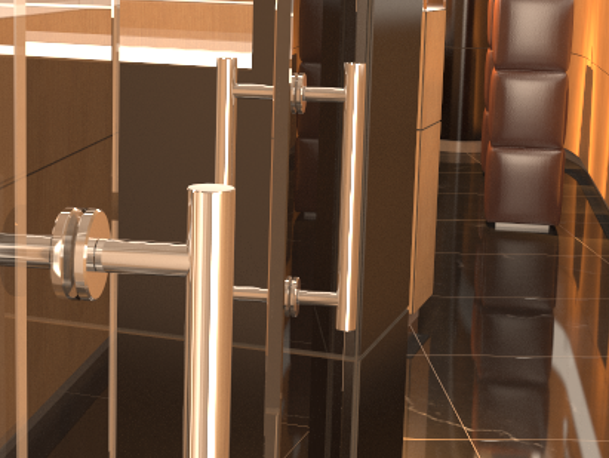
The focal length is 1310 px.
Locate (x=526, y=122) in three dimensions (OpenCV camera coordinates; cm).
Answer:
(140, -67, 825)

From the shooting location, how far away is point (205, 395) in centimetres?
67

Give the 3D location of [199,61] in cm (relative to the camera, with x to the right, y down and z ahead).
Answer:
(-19, -31, 240)

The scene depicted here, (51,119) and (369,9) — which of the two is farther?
(369,9)

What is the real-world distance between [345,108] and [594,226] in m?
7.31

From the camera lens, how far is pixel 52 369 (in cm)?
63

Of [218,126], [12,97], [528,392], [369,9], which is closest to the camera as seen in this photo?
[12,97]

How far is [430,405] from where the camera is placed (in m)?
5.02

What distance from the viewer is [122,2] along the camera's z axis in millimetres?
2428

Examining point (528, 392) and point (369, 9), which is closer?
point (369, 9)

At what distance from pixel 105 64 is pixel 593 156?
9414 mm

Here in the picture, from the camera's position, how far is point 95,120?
68 cm

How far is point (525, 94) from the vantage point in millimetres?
8217

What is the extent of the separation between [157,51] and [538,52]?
6.04m

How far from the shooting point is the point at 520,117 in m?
8.24

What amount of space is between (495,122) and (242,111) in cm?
605

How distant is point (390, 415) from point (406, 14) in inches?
32.1

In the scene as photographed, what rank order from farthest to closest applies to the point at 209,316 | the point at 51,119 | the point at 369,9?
the point at 369,9 > the point at 209,316 > the point at 51,119

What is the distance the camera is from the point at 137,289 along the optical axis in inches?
99.3

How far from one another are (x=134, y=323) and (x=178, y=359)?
0.36 ft

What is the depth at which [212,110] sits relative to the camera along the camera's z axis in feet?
7.90

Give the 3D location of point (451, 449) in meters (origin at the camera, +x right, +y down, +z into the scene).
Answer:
(0.50, 0.76, 4.57)

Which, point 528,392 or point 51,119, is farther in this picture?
point 528,392
